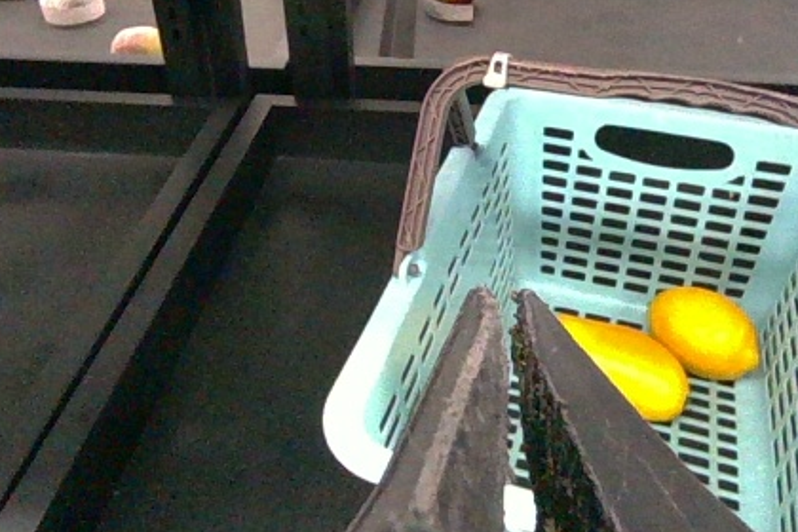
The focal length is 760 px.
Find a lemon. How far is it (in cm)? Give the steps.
Position in the image: (711, 333)
Edge pixels: (679, 359), (734, 304)
Size in pixels = sqrt((734 - 679)^2 + (359 - 304)^2) = 78 px
Physical size ≈ 5.9 cm
Depth = focal length * physical size / size in pixels = 760 * 5.9 / 78 = 57.5 cm
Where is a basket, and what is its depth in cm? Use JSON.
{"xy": [588, 198], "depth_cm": 62.9}
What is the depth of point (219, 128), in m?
0.829
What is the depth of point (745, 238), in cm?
60.1
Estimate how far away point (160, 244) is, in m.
0.671
